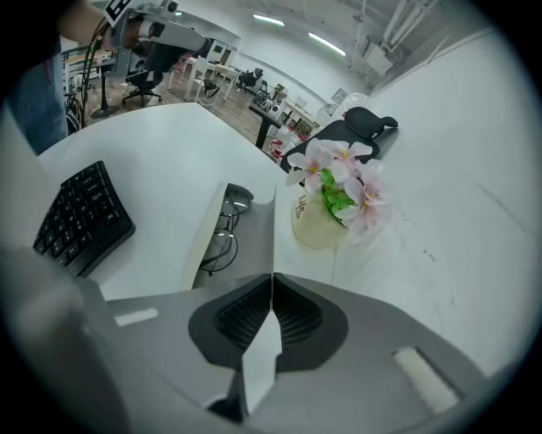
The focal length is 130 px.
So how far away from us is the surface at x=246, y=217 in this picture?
197 mm.
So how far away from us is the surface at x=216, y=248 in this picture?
144 mm.
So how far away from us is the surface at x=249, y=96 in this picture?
3729 mm.
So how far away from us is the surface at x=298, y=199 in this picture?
259 mm.
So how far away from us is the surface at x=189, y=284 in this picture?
104 mm.
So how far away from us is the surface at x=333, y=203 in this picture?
158 mm.
